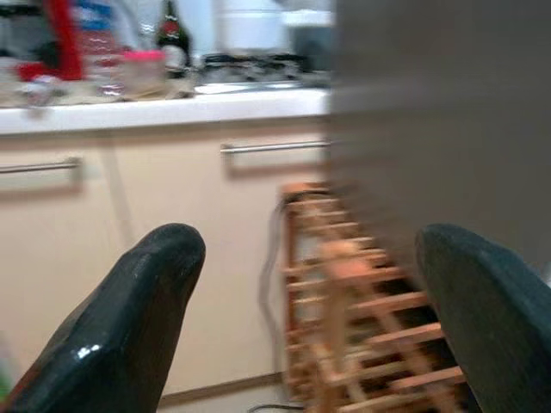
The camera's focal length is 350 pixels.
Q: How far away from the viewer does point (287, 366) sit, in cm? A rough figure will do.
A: 87 cm
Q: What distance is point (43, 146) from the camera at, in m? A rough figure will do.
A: 0.54 m
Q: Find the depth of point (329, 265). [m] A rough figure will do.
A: 0.44 m
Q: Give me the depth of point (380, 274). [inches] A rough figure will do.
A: 17 in
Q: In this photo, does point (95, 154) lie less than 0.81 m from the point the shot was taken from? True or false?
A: true
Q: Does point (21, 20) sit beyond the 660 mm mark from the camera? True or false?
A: true
